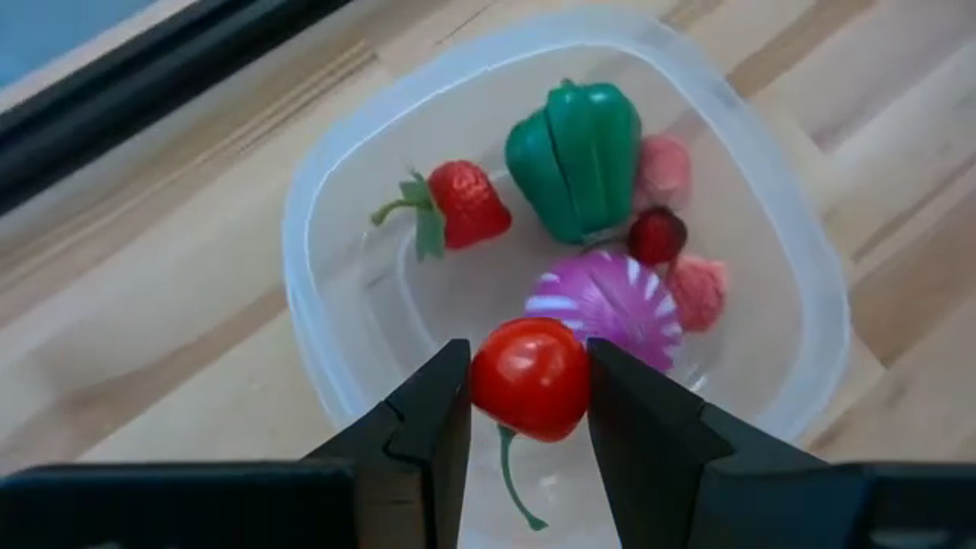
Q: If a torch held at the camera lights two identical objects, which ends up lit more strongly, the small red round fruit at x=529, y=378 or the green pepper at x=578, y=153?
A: the small red round fruit
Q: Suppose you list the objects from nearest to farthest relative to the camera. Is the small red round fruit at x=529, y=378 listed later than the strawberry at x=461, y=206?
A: no
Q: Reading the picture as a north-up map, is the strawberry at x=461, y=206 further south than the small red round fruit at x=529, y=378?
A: no
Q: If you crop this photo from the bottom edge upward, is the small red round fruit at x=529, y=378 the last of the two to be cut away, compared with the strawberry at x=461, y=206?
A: no
